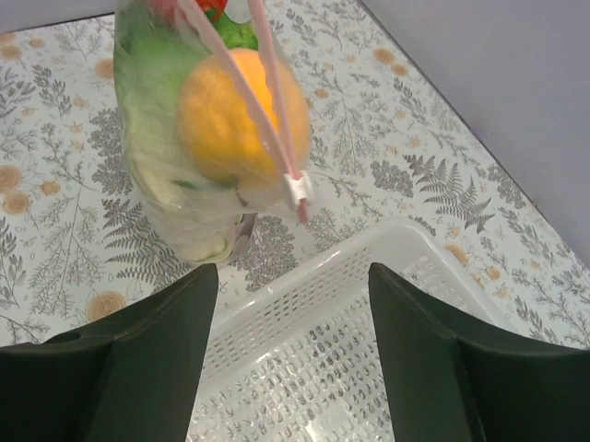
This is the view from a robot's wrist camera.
The orange-yellow fruit near (218,133) lies to the gripper's left.
To line the gripper up with the white basket near (291,370), it needs to move 0.3 cm to the left.
The forward offset of the orange-yellow fruit near (218,133) from the gripper's fingertips along the approach axis is 8.1 cm.
Along where the gripper points, the separation between its tips and the white basket near (291,370) is 4.9 cm.
